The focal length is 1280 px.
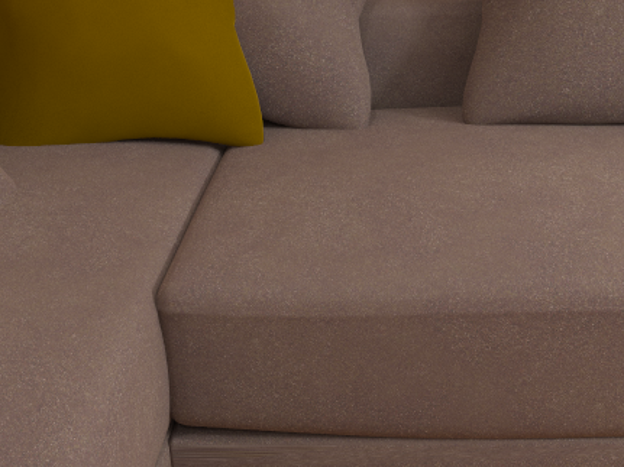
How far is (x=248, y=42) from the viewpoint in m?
2.59

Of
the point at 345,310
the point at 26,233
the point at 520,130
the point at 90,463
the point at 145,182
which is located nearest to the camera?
the point at 90,463

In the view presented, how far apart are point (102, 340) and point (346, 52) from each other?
1.05 m

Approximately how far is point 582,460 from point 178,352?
0.62m

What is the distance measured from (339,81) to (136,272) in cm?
79

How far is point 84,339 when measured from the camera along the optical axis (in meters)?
1.74

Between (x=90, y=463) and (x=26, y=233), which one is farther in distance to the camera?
(x=26, y=233)

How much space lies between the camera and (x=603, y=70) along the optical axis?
7.98 ft

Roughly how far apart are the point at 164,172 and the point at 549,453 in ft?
2.90

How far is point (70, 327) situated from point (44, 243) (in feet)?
1.00

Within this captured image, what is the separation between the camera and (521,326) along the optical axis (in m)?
1.85

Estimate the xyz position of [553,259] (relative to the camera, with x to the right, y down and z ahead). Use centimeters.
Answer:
(35, 4, 189)

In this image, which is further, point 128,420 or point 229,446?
point 229,446

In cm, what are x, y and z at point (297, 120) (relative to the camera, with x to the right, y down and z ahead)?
(-3, -23, 261)

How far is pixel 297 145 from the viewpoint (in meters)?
2.50

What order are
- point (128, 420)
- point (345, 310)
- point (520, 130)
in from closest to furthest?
point (128, 420) → point (345, 310) → point (520, 130)

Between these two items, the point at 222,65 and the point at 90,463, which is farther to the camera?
the point at 222,65

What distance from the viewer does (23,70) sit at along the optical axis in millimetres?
2528

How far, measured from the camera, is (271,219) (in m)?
2.10

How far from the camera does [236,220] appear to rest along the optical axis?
212 centimetres

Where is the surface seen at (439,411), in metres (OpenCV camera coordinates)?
(0.19, 0.26, 1.91)

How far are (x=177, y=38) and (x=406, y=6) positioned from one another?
52cm

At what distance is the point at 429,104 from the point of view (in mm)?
2768
